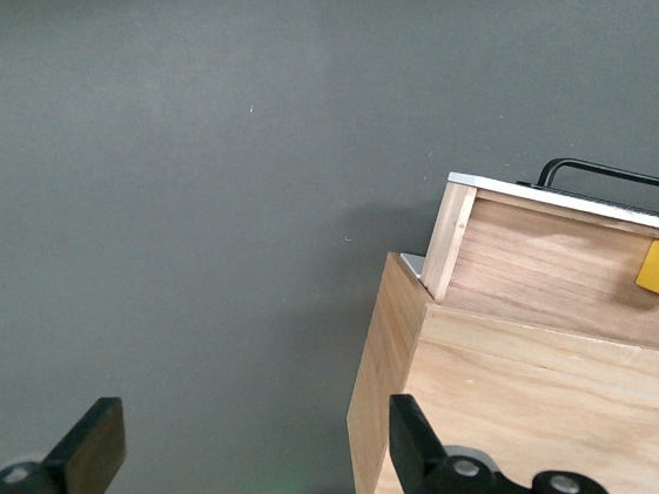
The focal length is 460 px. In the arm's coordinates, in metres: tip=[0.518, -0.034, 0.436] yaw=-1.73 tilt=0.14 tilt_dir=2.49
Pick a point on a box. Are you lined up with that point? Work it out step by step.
Box: at (518, 426)
Going straight down, the gripper lands at: (301, 229)
Error right in the image ≈ 0.206 m
Error up in the image ≈ -0.155 m
Image right, in the arm's axes = (cos(yaw), sin(yaw)) = (cos(-1.73), sin(-1.73)) = (-0.159, -0.987)
Image up, in the arm's axes = (-sin(yaw), cos(yaw)) = (0.987, -0.159)
Move = error right * image right + error up * image up = 0.206 * (-0.159, -0.987) + (-0.155) * (0.987, -0.159) = (-0.186, -0.179) m
Target = tip + move = (0.518, -0.034) + (-0.186, -0.179) = (0.332, -0.213) m
Distance to move = sqrt((-0.186)^2 + (-0.179)^2) = 0.258 m
Lined up (within 0.02 m)? 0.258 >= 0.02, so no
